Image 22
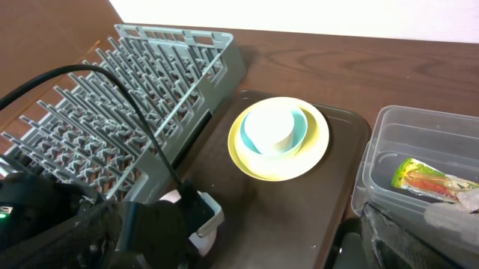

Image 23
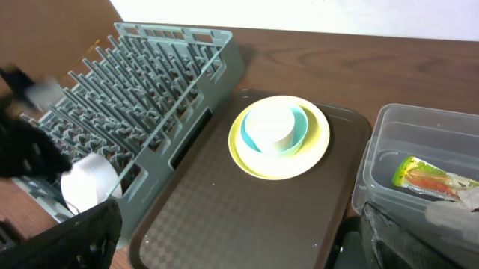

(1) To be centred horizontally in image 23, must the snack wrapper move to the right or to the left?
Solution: Left
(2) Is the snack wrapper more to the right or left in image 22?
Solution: Right
